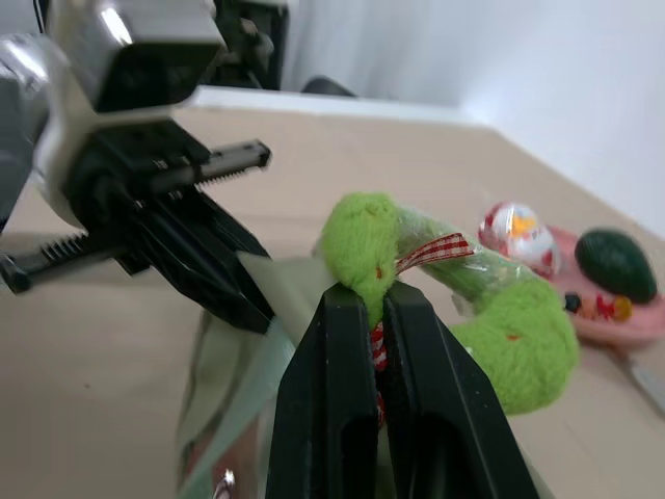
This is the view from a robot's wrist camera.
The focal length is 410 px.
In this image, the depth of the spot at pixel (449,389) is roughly 6.3 centimetres.
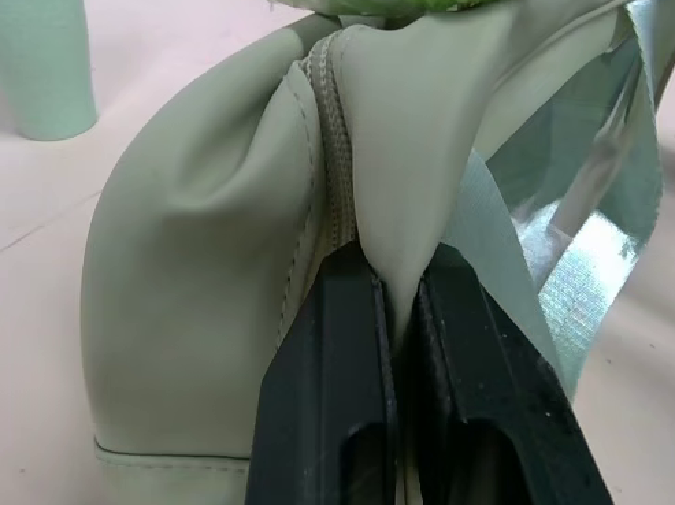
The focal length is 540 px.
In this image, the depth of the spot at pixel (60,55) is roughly 32.8 centimetres.
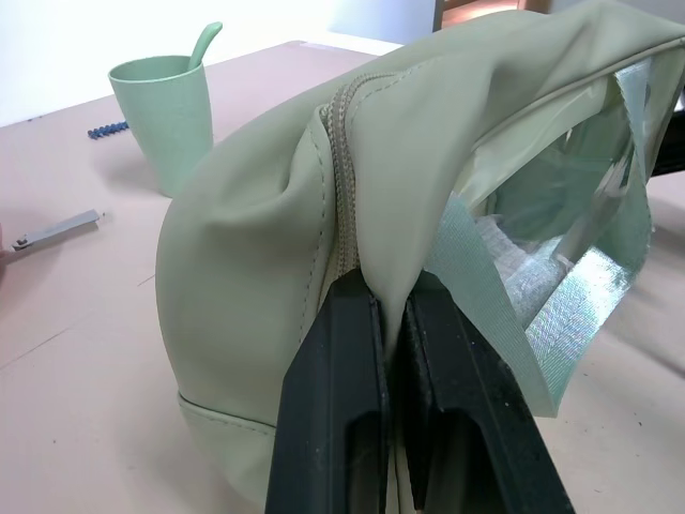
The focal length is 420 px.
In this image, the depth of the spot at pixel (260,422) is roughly 11.4 centimetres.
